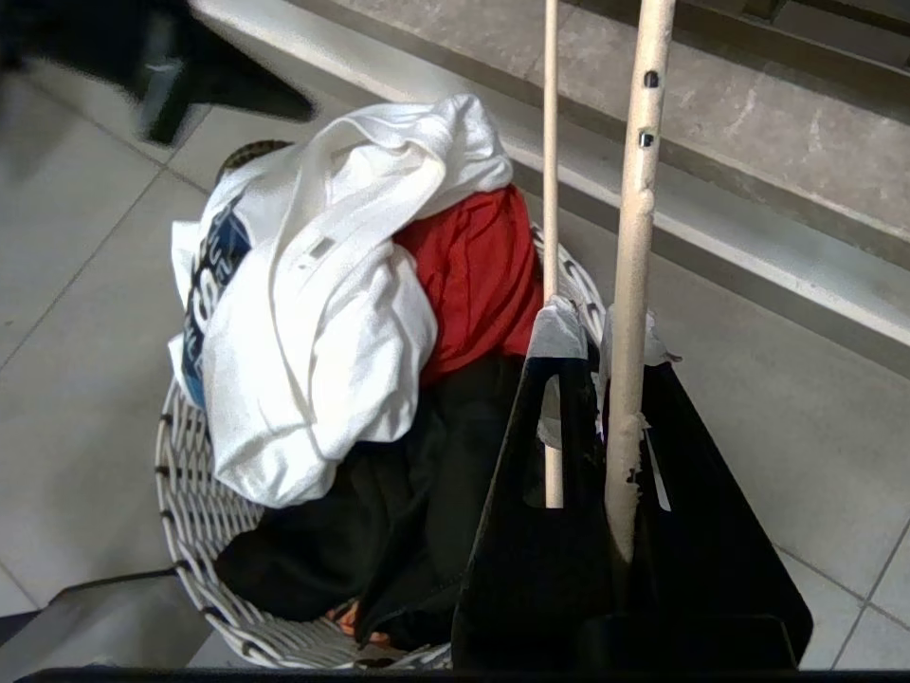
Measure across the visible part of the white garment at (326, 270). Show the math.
Real size ≈ 26.5 cm
Edge pixels: (237, 492), (394, 104)
Size in the image = sqrt((394 - 237)^2 + (492 - 104)^2) = 419 px
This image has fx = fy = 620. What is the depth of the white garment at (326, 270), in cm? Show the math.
Depth = focal length * real size / size in the image = 620 * 26.5 / 419 = 39.2 cm
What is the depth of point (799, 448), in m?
0.686
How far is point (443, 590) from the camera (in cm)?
38.4
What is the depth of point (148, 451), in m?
0.881
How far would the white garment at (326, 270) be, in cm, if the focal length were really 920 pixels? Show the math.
Depth = focal length * real size / size in the image = 920 * 26.5 / 419 = 58.2 cm
